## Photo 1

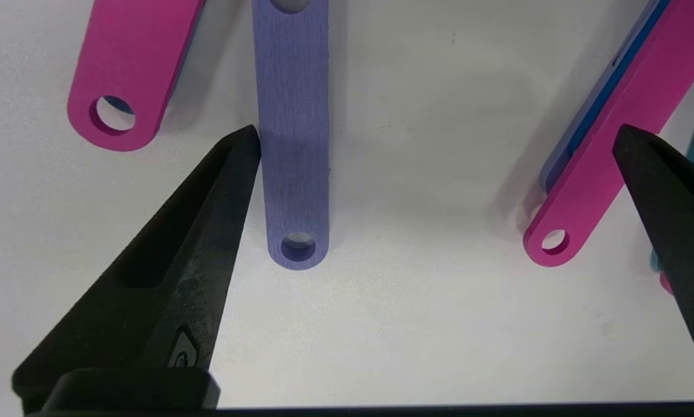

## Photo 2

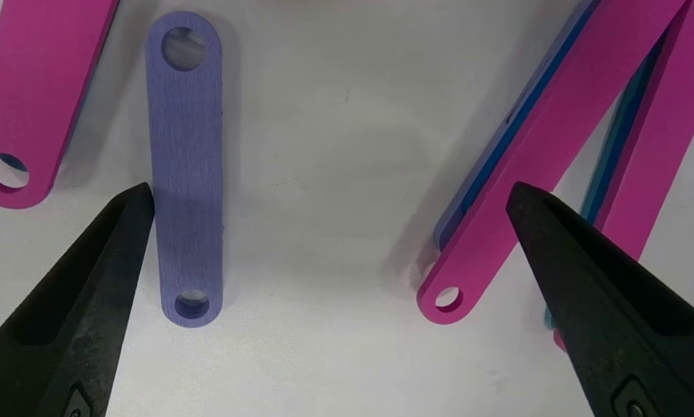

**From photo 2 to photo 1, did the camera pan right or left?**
left

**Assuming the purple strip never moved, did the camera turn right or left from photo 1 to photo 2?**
right

